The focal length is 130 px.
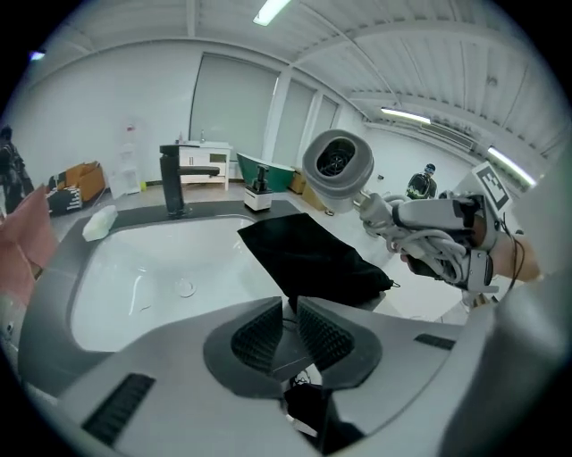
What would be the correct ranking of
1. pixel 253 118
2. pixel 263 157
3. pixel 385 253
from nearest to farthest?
pixel 385 253 < pixel 253 118 < pixel 263 157

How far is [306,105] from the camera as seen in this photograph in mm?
2554

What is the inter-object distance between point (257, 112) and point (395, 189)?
411.3cm

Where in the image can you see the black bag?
(312, 259)

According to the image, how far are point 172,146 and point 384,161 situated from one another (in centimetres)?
490.1

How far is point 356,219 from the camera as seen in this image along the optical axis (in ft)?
9.043

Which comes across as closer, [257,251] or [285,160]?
[257,251]

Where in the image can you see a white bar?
(98, 222)

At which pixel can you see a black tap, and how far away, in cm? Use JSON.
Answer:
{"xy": [176, 178], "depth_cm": 26.8}

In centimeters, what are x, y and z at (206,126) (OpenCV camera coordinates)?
(-155.6, -199.7, 195.8)

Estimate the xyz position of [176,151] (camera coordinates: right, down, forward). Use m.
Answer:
(-0.263, -0.188, 0.236)

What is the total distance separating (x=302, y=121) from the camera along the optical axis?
2.793m

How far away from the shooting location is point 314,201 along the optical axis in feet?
8.659

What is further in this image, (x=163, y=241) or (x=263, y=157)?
(x=263, y=157)

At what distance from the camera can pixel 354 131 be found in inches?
134.60

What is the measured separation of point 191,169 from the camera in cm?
28.4

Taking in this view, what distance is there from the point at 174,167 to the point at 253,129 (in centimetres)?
301.2

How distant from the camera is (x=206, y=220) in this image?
0.336 meters

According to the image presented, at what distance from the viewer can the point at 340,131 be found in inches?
3.80

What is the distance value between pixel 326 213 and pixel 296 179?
105.6 centimetres
